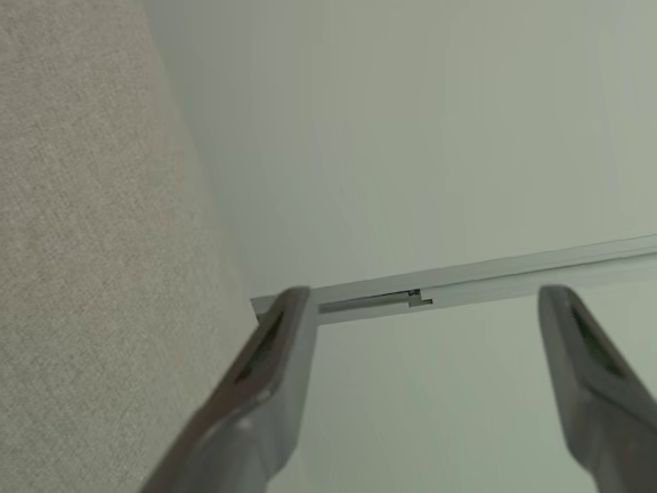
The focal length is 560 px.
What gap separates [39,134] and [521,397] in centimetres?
78.0

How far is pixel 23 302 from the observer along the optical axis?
0.729 ft

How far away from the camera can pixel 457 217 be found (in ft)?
2.347

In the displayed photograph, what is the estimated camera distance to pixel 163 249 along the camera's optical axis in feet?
1.099

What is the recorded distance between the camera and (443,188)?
0.701m

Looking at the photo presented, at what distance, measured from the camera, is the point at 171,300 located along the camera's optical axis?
1.078ft

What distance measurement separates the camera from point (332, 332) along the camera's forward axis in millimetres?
819

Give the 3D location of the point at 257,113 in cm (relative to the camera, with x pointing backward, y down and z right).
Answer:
(-68.4, -15.5, -7.9)

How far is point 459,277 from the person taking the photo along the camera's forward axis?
76.1 centimetres

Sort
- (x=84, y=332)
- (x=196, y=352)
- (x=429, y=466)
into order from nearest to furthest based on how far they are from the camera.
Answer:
(x=84, y=332) < (x=196, y=352) < (x=429, y=466)

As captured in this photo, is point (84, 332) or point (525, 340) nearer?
point (84, 332)

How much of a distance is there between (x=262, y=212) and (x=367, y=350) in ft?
0.841

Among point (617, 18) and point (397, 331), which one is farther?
point (397, 331)

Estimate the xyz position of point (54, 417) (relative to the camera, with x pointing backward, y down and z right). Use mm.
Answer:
(-225, 63, -99)

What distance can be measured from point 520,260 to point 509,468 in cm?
40.7

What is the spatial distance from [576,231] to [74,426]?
25.34 inches

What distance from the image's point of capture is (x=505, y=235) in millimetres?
720

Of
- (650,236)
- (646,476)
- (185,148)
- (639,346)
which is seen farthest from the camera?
(639,346)

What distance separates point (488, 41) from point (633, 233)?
1.068 feet

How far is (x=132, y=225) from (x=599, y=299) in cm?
65.9

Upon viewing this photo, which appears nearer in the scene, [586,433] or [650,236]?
[586,433]

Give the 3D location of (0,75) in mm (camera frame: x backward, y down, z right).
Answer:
(-234, -64, -121)

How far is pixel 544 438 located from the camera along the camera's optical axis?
878 mm
